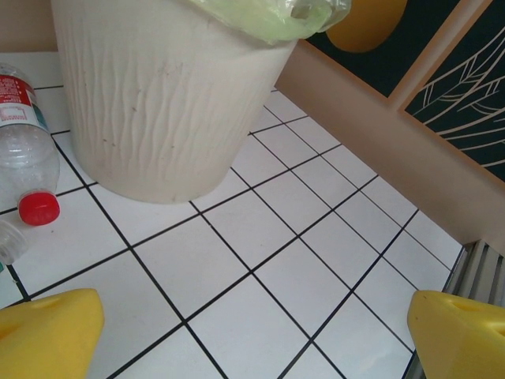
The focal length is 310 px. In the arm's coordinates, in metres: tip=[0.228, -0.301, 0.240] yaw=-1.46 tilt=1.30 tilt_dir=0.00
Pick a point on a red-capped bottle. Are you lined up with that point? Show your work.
Red-capped bottle: pixel (28, 158)
Where the gripper would land if lowered vertically: below the picture
Error right in the picture ≈ -0.189 m
Error up in the picture ≈ 0.227 m
Picture right, in the arm's axes = (cos(yaw), sin(yaw)) = (cos(-1.46), sin(-1.46)) = (0.111, -0.994)
Picture up, in the arm's axes = (-sin(yaw), cos(yaw)) = (0.994, 0.111)
Move = error right × picture right + error up × picture up = -0.189 × (0.111, -0.994) + 0.227 × (0.994, 0.111) = (0.205, 0.213) m
Goal = tip + move = (0.228, -0.301) + (0.205, 0.213) = (0.433, -0.088) m
Distance to move = √(0.205² + 0.213²) = 0.296 m
Lined up (within 0.02 m)? 0.296 ≥ 0.02, so no
